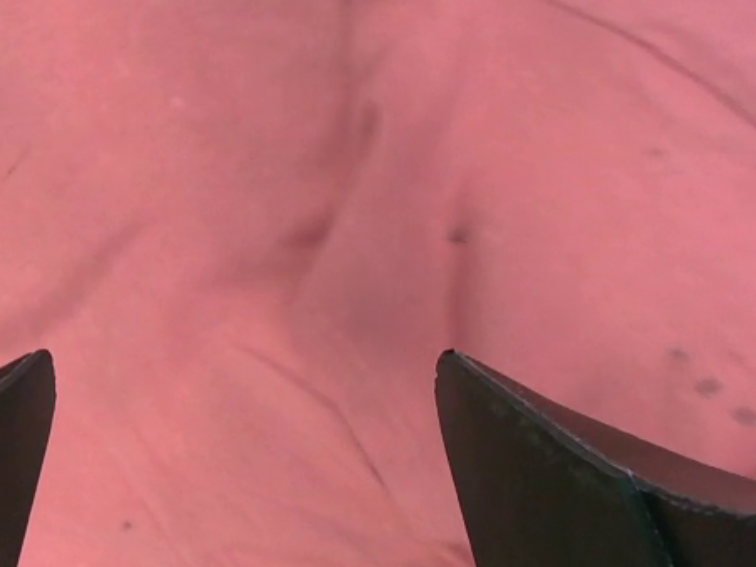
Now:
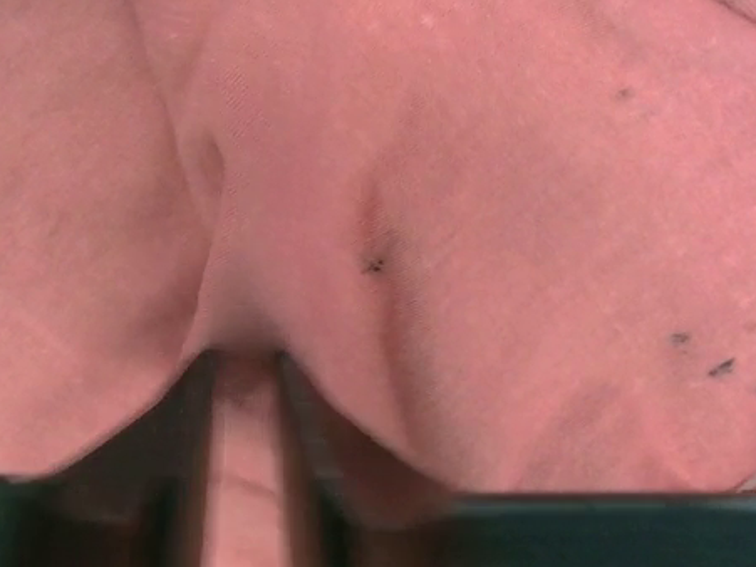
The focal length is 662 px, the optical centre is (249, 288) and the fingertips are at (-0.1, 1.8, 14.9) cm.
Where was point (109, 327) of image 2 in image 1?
[264, 232]
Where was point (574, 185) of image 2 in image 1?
[610, 212]
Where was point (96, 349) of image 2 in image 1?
[250, 247]
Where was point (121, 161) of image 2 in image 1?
[309, 120]
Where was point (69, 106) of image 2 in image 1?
[289, 77]
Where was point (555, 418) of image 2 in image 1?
[571, 397]
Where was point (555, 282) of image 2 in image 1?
[587, 284]
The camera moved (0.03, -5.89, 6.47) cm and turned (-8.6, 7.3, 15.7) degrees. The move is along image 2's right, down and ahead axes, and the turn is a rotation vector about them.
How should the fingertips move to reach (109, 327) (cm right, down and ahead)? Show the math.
Match in image 1: (264, 232)
Lens distortion: small
With the camera's turn undone = (264, 232) rotated by (8.6, -7.3, -15.7) degrees = (149, 140)
Disparity in y = 140 - 327 = -187 px
Pixels from centre = 140 - 288 = -148 px
Depth = (focal length · move down - pixels from centre · move ahead) / disparity = (662 · (-5.89) - (-148) · 6.47) / (-187) = (-3899.18 - (-957.56)) / (-187) = -2941.62 / (-187) = 15.7 cm
Right of the camera = (x - centre x) · depth / focal length = (109 - 249) · 15.7 / 662 = -3.3 cm
Down from the camera = (y - centre y) · depth / focal length = (327 - 288) · 15.7 / 662 = 0.9 cm
Offset = (right, down, depth) - fingertips = (-3.3, 0.9, 15.7) - (-0.1, 1.8, 14.9) = (-3.2, -0.9, 0.8) cm
Would closing now pinch that exact spot? maybe
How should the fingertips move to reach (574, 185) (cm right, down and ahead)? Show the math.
Match in image 1: (610, 212)
Lens distortion: small
With the camera's turn undone = (610, 212) rotated by (8.6, -7.3, -15.7) degrees = (473, 34)
Disparity in y = 34 - 185 = -151 px
Pixels from centre = 34 - 288 = -254 px
Depth = (focal length · move down - pixels from centre · move ahead) / disparity = (662 · (-5.89) - (-254) · 6.47) / (-151) = (-3899.18 - (-1643.38)) / (-151) = -2255.8 / (-151) = 14.9 cm
Right of the camera = (x - centre x) · depth / focal length = (574 - 249) · 14.9 / 662 = 7.3 cm
Down from the camera = (y - centre y) · depth / focal length = (185 - 288) · 14.9 / 662 = -2.3 cm
Offset = (right, down, depth) - fingertips = (7.3, -2.3, 14.9) - (-0.1, 1.8, 14.9) = (7.4, -4.1, 0.0) cm
Would closing now pinch that exact spot? no
